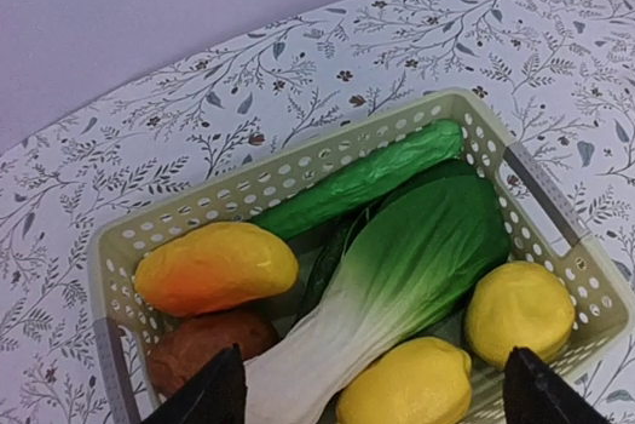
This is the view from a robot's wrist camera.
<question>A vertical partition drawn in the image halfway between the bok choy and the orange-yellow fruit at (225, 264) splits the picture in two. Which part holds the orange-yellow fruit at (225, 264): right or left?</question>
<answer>left</answer>
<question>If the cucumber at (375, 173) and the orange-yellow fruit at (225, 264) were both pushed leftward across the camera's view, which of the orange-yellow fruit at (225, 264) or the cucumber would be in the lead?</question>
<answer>the orange-yellow fruit</answer>
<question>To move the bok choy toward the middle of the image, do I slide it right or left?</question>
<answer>left</answer>
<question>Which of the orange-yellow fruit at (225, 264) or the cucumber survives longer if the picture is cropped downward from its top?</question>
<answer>the orange-yellow fruit</answer>
